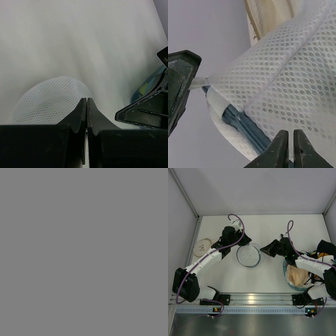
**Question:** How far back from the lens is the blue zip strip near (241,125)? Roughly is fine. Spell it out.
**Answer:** One hundred seventy-one millimetres.

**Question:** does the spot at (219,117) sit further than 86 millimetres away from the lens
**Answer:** Yes.

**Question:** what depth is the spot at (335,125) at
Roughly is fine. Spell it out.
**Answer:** One hundred sixty-one millimetres.

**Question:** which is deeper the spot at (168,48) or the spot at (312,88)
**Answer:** The spot at (168,48).

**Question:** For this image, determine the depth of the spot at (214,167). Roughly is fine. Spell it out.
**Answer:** Seven hundred seventy millimetres.

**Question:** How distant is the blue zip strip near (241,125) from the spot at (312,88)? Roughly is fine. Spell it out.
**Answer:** Fifty-two millimetres.

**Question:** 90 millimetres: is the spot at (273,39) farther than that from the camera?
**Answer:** Yes.

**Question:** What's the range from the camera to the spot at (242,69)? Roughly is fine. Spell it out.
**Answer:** One hundred eighty-one millimetres.

